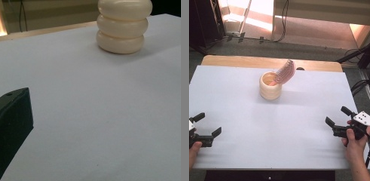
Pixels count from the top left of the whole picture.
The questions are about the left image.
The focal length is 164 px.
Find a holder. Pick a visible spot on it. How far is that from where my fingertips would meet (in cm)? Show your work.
Where the fingertips would meet: at (109, 93), depth ~ 11.2 cm
Holder: at (124, 25), depth ~ 29.8 cm
Ahead = object depth - fingertip depth = 29.8 - 11.2 = 18.6 cm
Right of the fingertips ~ 4.3 cm
Down from the fingertips ~ -12.0 cm
Straight-line distance = sqrt(ahead**2 + right**2 + down**2) = sqrt(18.6**2 + 4.3**2 + (-12.0)**2) = 22.5 cm
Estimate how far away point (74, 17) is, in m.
1.64
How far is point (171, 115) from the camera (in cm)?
20.2
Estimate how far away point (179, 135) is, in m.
0.18
